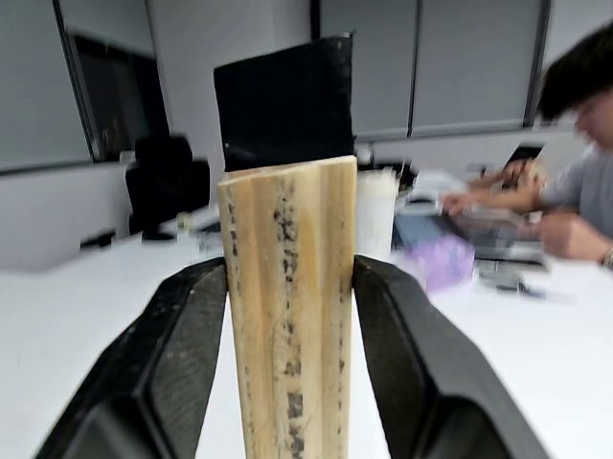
Compare the depth of the point at <311, 316> and the point at <181, 385>. Which is farther? Answer: The point at <311, 316>
Compare the depth of the point at <440, 427> and the point at <304, 277>. Which is farther? Answer: The point at <304, 277>
Compare the depth of the point at <273, 279> and the point at <390, 188>. Which is farther? Answer: The point at <390, 188>
